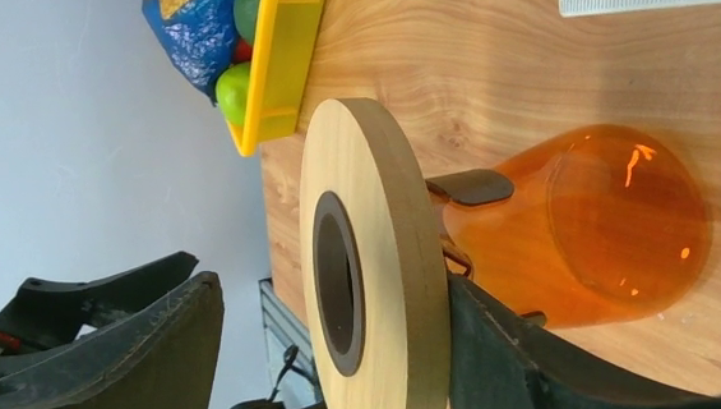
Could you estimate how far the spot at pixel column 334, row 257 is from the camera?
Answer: 20.0 cm
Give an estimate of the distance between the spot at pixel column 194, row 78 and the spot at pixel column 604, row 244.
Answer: 43.0 cm
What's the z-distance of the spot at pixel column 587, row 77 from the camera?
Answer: 25.9 cm
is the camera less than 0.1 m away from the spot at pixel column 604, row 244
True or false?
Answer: false
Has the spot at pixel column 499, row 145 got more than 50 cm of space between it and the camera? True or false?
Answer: false
